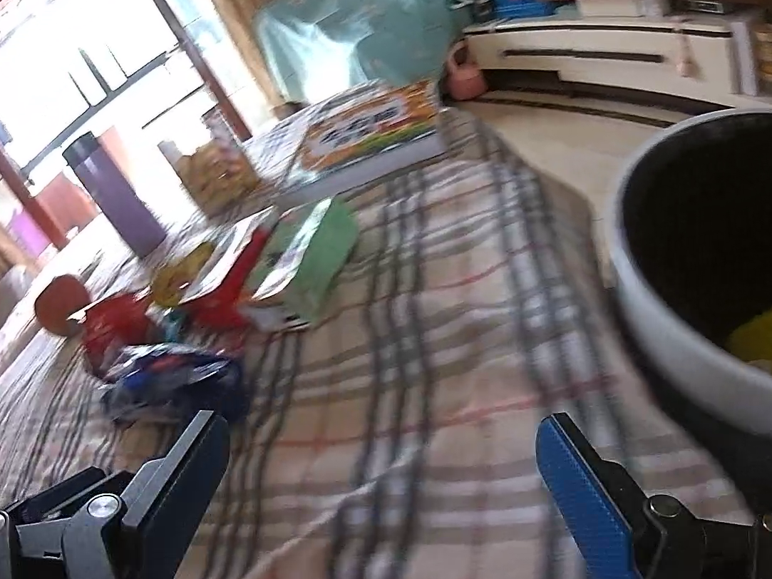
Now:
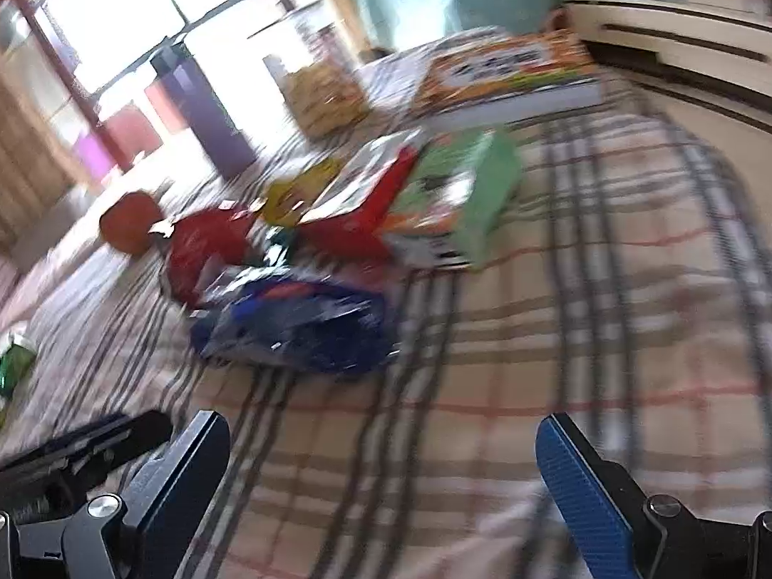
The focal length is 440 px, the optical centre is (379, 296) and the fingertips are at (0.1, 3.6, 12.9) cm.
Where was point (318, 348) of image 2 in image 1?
[191, 406]
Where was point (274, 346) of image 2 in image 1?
[160, 407]
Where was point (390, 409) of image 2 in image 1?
[248, 449]
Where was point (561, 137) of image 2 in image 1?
[400, 194]
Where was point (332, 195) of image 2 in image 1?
[204, 276]
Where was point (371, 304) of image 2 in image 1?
[226, 367]
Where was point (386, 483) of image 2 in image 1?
[245, 505]
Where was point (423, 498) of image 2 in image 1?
[267, 514]
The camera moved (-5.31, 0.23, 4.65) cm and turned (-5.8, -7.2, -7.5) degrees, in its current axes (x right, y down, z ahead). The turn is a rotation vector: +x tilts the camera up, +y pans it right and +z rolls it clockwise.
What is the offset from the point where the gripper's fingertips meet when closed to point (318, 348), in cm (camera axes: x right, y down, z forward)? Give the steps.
In image 1: (191, 406)
Lens distortion: too large to triangulate
Depth by eye ≈ 18.7 cm
Right of the camera = (x − centre x) × depth ÷ focal length = (318 − 379) × 18.7 ÷ 440 = -2.6 cm
Down from the camera = (y − centre y) × depth ÷ focal length = (348 − 296) × 18.7 ÷ 440 = 2.2 cm
Offset = (right, down, depth) − fingertips = (-2.6, 2.2, 18.7) − (0.1, 3.6, 12.9) = (-2.7, -1.4, 5.8) cm
Between the fingers? no
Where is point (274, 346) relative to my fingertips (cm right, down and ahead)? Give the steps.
In image 1: (160, 407)
Lens distortion: too large to triangulate
Depth by eye ≈ 18.8 cm
Right of the camera = (x − centre x) × depth ÷ focal length = (274 − 379) × 18.8 ÷ 440 = -4.5 cm
Down from the camera = (y − centre y) × depth ÷ focal length = (346 − 296) × 18.8 ÷ 440 = 2.1 cm
Offset = (right, down, depth) − fingertips = (-4.5, 2.1, 18.8) − (0.1, 3.6, 12.9) = (-4.6, -1.5, 5.9) cm
Between the fingers? no
